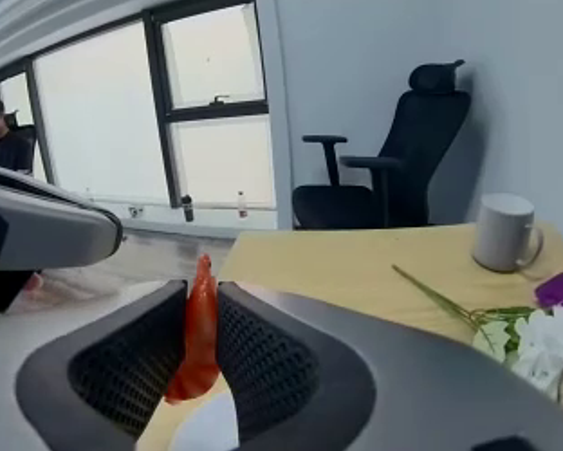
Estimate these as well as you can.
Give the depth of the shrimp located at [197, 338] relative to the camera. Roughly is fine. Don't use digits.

Eleven centimetres.

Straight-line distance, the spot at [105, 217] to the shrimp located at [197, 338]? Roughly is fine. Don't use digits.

Seven centimetres.

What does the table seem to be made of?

It looks like light-coloured wood or a wood-look board.

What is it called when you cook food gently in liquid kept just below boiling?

Simmering

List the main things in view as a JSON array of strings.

["gripper", "shrimp", "table", "mug", "white flower", "black chair", "window", "bottles", "white round object", "purple object", "person"]

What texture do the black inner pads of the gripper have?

They have a grid-like pattern of small bumps or holes.

